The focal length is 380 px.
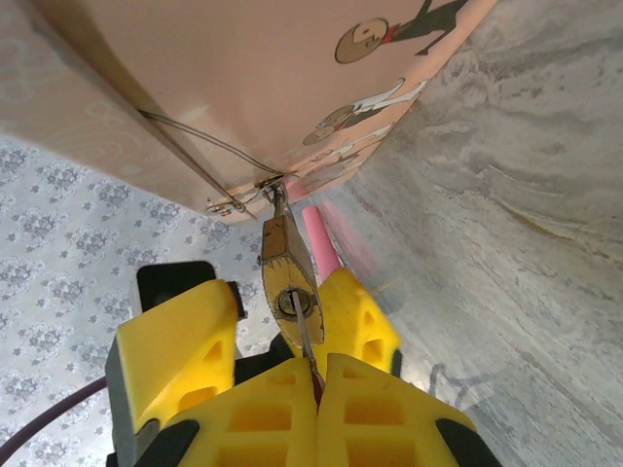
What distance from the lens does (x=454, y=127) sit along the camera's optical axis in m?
0.113

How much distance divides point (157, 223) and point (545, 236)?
623 millimetres

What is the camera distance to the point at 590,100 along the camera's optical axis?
2.61 inches

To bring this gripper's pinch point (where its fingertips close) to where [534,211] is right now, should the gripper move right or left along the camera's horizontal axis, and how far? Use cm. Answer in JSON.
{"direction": "right", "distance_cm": 5.4}

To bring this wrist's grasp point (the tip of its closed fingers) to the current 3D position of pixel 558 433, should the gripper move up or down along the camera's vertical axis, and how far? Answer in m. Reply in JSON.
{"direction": "down", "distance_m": 0.033}

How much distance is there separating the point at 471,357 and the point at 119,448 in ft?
0.496

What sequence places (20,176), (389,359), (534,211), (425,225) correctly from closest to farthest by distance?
(534,211) < (389,359) < (425,225) < (20,176)

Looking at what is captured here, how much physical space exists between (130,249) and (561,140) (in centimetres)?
65.4

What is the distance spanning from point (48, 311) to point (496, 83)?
2.395 feet

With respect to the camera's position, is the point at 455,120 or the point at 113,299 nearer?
the point at 455,120

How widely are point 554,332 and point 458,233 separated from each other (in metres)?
0.046

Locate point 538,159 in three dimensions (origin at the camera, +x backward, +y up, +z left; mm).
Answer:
(-84, 17, -50)

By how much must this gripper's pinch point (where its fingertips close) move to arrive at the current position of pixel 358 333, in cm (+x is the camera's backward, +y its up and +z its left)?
(-3.9, 0.1, -1.5)

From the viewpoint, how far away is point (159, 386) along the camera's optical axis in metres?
0.096

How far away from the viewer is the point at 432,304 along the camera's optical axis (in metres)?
0.206

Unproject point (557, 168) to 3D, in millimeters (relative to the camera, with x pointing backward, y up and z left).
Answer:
(-80, 14, -52)

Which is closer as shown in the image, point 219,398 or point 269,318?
point 219,398

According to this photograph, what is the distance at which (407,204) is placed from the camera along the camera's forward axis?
0.180 metres

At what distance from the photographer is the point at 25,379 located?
0.614 m

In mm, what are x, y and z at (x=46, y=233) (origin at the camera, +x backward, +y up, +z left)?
(-616, 2, 436)

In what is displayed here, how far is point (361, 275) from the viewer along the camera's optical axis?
16.03 inches

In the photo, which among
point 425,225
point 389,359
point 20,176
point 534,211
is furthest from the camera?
point 20,176

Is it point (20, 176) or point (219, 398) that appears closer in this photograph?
point (219, 398)

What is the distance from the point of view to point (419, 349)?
0.287 metres

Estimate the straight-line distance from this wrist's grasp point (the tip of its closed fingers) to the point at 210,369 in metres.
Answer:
0.032

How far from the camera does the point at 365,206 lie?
26.0 cm

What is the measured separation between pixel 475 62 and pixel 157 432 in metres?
0.121
